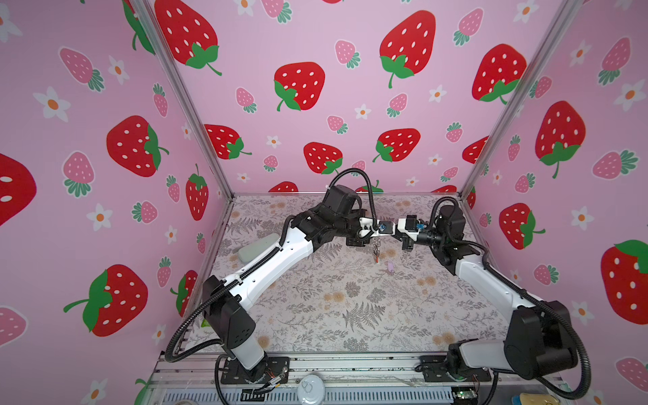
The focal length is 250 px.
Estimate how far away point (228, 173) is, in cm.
117.4
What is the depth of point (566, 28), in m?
0.72
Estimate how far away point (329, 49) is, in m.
0.81
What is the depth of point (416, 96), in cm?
91.7
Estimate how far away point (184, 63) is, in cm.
82.0
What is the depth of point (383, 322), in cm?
85.2
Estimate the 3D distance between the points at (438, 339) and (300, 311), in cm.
47.7
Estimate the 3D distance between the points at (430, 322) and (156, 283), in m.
0.91
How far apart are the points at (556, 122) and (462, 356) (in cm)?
75.2
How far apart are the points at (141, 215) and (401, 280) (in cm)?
88.5
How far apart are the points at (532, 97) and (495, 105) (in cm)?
10.9
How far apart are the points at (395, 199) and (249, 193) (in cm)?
73.4
